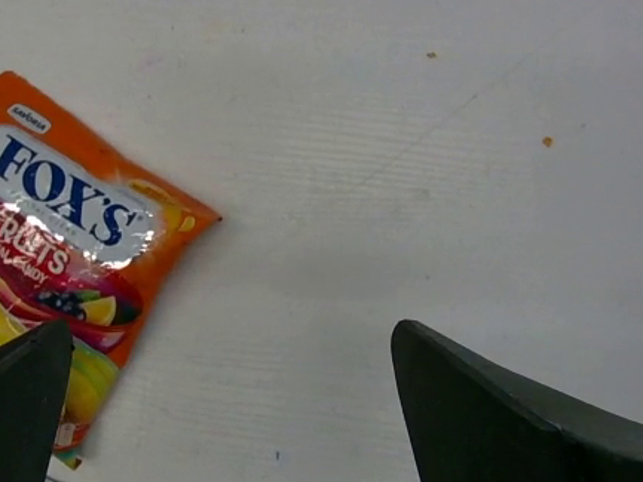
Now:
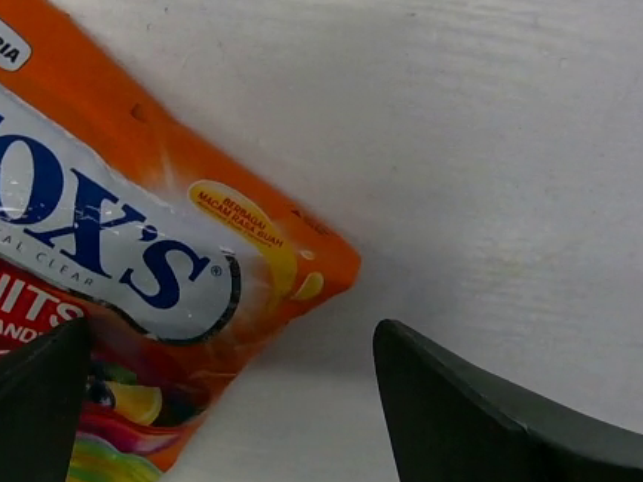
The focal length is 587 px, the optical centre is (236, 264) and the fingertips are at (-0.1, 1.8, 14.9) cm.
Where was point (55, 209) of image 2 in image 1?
[61, 194]
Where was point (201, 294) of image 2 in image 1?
[132, 233]
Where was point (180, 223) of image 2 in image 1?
[122, 195]
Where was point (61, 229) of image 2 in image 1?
[63, 203]
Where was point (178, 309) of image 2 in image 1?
[120, 244]
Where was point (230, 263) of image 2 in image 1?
[147, 214]
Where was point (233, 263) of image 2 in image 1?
[149, 214]
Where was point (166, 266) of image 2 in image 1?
[113, 219]
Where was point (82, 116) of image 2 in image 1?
[75, 152]
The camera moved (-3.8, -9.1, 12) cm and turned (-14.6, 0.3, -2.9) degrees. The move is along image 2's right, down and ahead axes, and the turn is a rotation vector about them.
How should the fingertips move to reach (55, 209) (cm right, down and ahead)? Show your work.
Match in image 1: (61, 194)
Lens distortion: small
With the camera's turn undone = (61, 194) rotated by (14.6, -0.3, 2.9) degrees = (53, 24)
Parallax in y = 24 - 209 = -185 px
Pixels from centre = 24 - 264 = -240 px
Depth = (focal length × move down - pixels from centre × move ahead) / parallax = (587 × (-9.1) - (-240) × 12) / (-185) = (-5341.7 - (-2880)) / (-185) = -2461.7 / (-185) = 13.3 cm
Right of the camera = (x - centre x) × depth / focal length = (55 - 236) × 13.3 / 587 = -4.1 cm
Down from the camera = (y - centre y) × depth / focal length = (209 - 264) × 13.3 / 587 = -1.2 cm
From the fingertips = (right, down, depth) - fingertips = (-4.1, -1.2, 13.3) - (-0.1, 1.8, 14.9) = (-4.0, -3.0, -1.6) cm
Between the fingers? no
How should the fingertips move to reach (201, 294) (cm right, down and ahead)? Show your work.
Match in image 1: (132, 233)
Lens distortion: small
With the camera's turn undone = (132, 233) rotated by (14.6, -0.3, 2.9) degrees = (129, 72)
Parallax in y = 72 - 294 = -222 px
Pixels from centre = 72 - 264 = -192 px
Depth = (focal length × move down - pixels from centre × move ahead) / parallax = (587 × (-9.1) - (-192) × 12) / (-222) = (-5341.7 - (-2304)) / (-222) = -3037.7 / (-222) = 13.7 cm
Right of the camera = (x - centre x) × depth / focal length = (201 - 236) × 13.7 / 587 = -0.8 cm
Down from the camera = (y - centre y) × depth / focal length = (294 - 264) × 13.7 / 587 = 0.7 cm
From the fingertips = (right, down, depth) - fingertips = (-0.8, 0.7, 13.7) - (-0.1, 1.8, 14.9) = (-0.7, -1.1, -1.2) cm
Between the fingers? maybe
